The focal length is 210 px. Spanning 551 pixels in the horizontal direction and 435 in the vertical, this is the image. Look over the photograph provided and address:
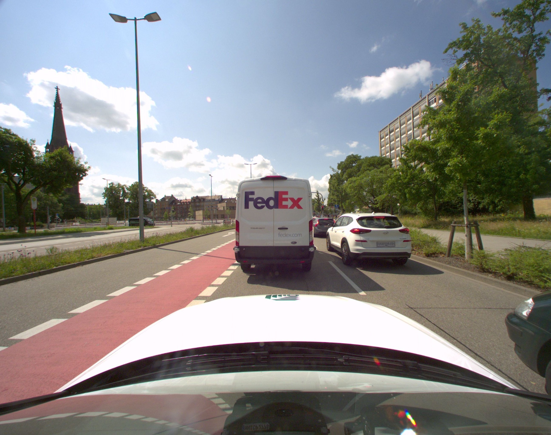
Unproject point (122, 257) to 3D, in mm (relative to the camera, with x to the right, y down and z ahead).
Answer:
(-5993, 1570, 7883)

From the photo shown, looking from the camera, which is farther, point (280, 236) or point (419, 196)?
point (419, 196)

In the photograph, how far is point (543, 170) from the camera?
459 inches

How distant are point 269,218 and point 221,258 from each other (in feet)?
11.8

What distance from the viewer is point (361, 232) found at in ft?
19.6

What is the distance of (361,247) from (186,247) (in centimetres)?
843

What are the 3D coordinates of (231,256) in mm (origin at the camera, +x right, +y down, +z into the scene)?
(-1897, 1566, 8108)

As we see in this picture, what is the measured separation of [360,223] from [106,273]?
732 centimetres

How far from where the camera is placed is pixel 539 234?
30.6ft

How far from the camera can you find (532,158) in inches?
479

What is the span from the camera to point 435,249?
283 inches

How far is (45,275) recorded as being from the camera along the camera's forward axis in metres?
5.59

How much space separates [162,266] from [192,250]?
2.93 m

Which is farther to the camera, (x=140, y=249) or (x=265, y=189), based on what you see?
(x=140, y=249)

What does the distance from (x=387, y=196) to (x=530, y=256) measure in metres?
24.7

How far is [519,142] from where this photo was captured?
5878 mm

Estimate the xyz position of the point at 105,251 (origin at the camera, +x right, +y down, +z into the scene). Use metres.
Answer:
(-7.01, 1.41, 8.30)

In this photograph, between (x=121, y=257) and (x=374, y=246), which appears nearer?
(x=374, y=246)

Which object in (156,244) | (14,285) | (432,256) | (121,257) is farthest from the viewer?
(156,244)

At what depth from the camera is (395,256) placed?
573 centimetres

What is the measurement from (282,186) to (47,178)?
30.7 m

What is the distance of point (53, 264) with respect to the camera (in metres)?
6.20

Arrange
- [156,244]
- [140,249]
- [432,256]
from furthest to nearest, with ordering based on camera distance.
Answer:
[156,244] > [140,249] > [432,256]
